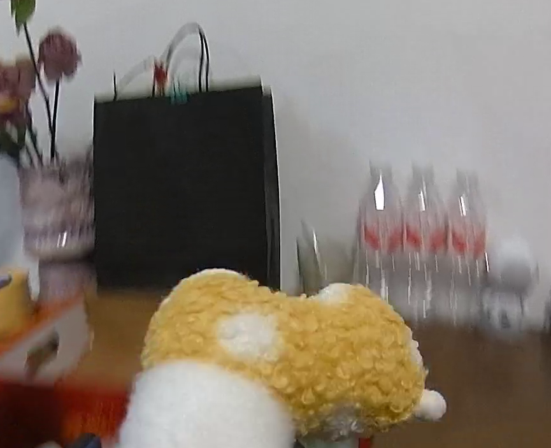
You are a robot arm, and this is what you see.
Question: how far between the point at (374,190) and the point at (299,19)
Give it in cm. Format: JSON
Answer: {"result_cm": 28.0}

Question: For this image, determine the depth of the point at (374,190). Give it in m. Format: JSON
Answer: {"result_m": 0.666}

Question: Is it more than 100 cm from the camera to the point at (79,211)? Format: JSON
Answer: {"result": false}

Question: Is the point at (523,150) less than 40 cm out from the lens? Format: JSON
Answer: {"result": false}

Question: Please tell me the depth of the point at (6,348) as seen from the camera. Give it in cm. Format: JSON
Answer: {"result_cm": 37.2}

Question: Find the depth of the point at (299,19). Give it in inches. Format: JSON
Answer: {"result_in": 26.7}

